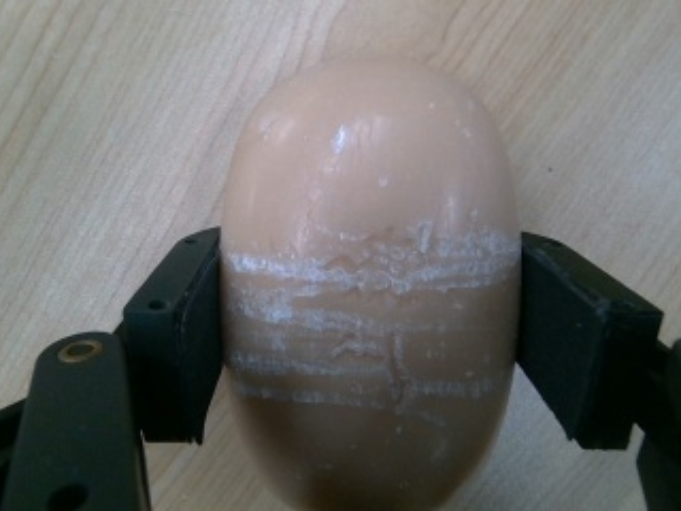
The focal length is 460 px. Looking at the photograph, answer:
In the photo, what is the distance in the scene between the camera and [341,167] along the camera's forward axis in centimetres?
7.0

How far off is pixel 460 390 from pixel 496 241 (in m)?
0.02

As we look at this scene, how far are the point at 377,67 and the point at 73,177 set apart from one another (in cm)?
7.3

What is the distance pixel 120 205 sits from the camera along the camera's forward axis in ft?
0.34

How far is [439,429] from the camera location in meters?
0.07

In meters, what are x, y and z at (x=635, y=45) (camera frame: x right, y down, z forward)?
(0.063, -0.045, 0.101)

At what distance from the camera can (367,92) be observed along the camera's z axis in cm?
7.3

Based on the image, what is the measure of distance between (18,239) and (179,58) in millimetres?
57

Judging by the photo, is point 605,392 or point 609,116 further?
point 609,116

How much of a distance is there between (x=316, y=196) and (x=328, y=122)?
0.48 inches

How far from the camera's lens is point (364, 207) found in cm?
6.9

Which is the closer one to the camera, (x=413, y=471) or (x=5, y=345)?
(x=413, y=471)

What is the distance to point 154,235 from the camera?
0.344ft

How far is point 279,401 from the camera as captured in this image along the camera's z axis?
0.07 meters

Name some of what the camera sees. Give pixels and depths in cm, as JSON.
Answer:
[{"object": "peach soap bar", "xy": [369, 265], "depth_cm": 7.0}]

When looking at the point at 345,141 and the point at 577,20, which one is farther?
the point at 577,20

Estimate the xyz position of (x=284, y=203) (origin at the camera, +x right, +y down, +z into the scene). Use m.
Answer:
(-0.009, -0.008, 0.071)

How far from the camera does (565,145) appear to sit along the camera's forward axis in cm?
10.4
